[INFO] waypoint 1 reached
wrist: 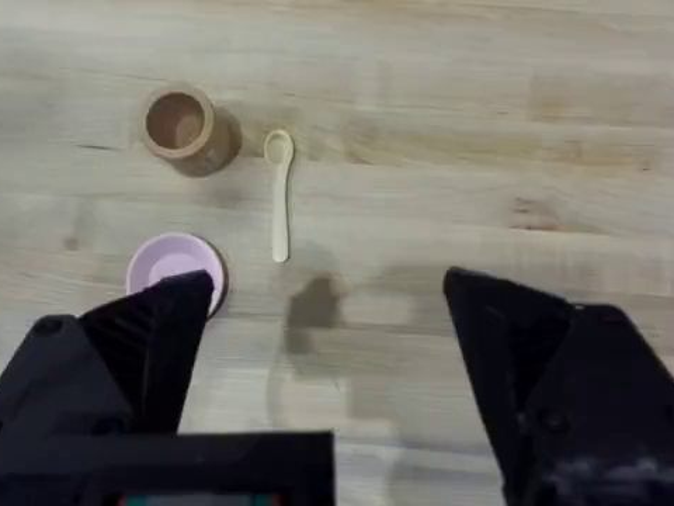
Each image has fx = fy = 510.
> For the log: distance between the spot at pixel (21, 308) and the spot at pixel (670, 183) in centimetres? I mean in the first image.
54.3
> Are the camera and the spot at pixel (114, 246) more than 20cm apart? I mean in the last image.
Yes
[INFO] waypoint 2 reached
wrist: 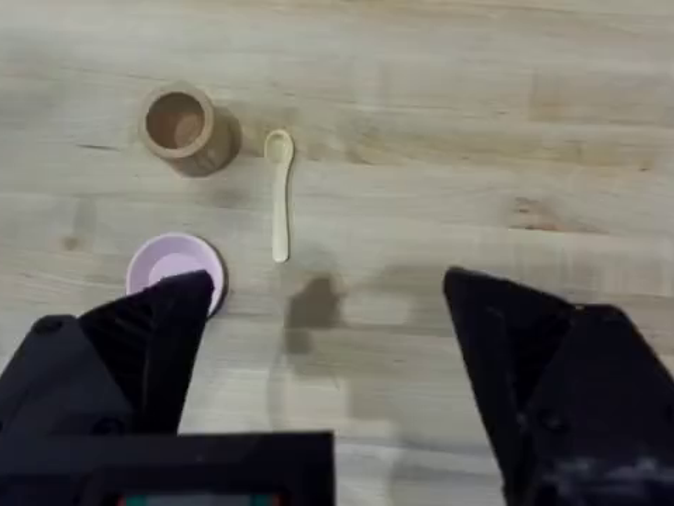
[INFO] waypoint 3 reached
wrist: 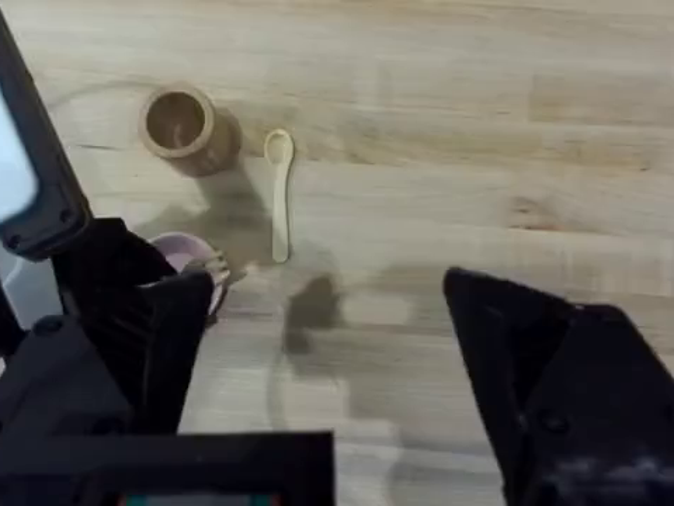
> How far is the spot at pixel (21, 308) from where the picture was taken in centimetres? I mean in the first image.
42.2
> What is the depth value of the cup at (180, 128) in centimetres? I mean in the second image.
42.2
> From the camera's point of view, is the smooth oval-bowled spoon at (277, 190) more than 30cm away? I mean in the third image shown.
Yes
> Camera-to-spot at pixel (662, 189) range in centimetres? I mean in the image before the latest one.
42.2
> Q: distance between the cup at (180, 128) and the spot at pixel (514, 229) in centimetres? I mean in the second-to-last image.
28.7
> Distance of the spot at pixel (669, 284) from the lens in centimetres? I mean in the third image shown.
41.5
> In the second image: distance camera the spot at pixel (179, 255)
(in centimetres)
41.8
